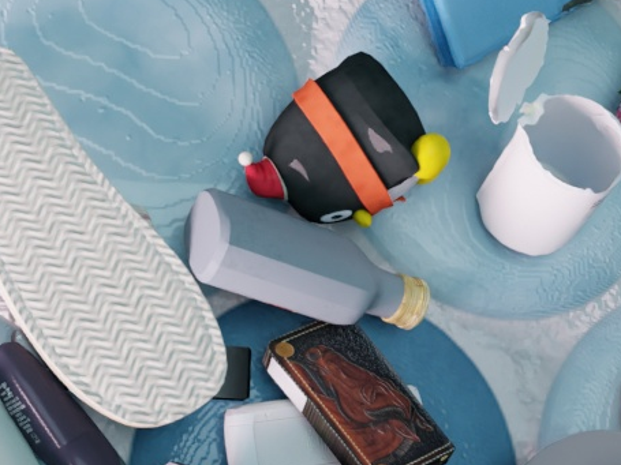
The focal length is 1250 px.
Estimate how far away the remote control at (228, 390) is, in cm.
78.8
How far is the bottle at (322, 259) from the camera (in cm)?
79.7
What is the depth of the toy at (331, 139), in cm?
81.0
